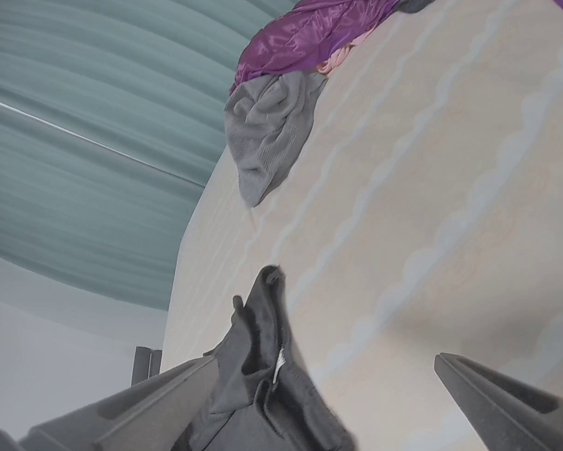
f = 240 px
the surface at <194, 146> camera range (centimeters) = 157.4
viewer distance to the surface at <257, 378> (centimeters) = 19.0
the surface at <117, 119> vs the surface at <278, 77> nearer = surface at <278, 77>
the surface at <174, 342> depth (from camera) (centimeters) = 73.3
